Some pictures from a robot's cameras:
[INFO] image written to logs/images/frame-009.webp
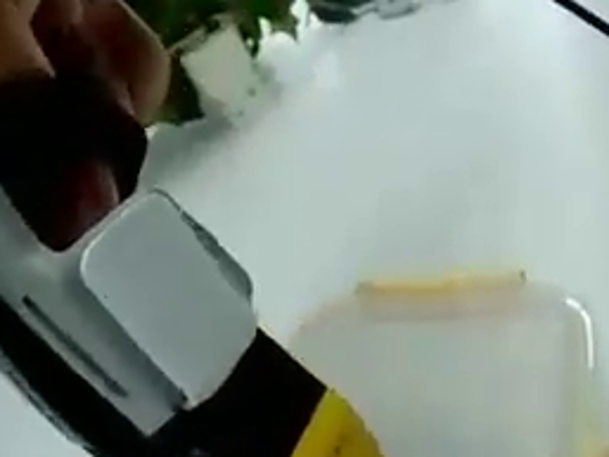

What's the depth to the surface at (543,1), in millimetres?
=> 504 mm.
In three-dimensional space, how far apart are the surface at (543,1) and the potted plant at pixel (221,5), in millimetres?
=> 374 mm.
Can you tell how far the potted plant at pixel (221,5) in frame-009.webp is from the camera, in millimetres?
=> 567 mm.
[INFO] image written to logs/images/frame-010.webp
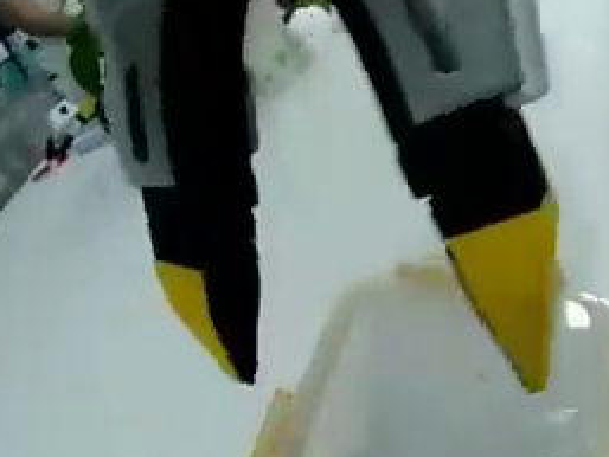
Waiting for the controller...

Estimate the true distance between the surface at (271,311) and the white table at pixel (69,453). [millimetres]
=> 188 mm.
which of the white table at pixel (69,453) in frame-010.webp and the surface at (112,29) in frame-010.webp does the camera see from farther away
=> The white table at pixel (69,453) in frame-010.webp.
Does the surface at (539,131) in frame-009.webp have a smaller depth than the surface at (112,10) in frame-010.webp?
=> Nope.
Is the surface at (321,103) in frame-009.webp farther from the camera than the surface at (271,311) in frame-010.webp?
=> Yep.
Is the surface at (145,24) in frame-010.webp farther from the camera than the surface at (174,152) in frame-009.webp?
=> Nope.
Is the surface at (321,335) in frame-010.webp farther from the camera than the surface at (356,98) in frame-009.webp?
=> Nope.
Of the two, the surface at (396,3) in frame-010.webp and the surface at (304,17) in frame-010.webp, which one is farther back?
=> The surface at (304,17) in frame-010.webp.
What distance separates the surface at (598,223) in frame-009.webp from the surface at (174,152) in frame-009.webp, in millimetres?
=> 574 mm.
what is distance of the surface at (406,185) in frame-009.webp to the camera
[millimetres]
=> 346 mm.
